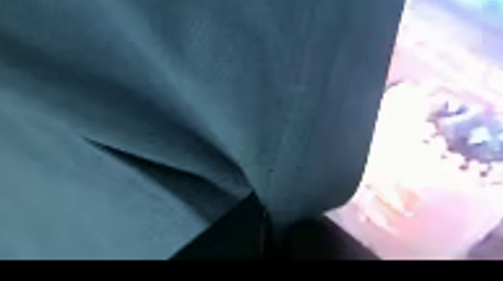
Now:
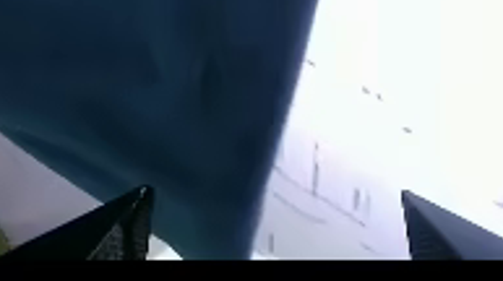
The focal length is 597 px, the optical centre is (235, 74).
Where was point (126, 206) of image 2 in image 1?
on the gripper
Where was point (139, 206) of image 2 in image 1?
on the gripper
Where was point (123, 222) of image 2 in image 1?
on the gripper
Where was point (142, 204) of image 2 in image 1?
on the gripper
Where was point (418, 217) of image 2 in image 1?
on the gripper
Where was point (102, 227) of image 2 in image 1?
on the gripper
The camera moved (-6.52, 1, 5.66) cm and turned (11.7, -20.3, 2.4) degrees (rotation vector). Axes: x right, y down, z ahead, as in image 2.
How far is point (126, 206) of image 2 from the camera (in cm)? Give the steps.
Match in image 1: it moves with the camera, so can't triangulate
Estimated depth ≈ 17.3 cm
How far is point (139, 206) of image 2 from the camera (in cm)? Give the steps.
Match in image 1: it moves with the camera, so can't triangulate
Estimated depth ≈ 17.9 cm
